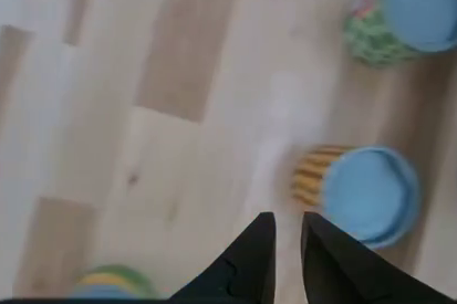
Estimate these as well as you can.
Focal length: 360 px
The camera's distance to the yellow striped can at pixel (367, 192) comes out to 22.4cm.
Laterally, the yellow striped can at pixel (367, 192) lies away from the gripper tips by 6.0cm to the right.
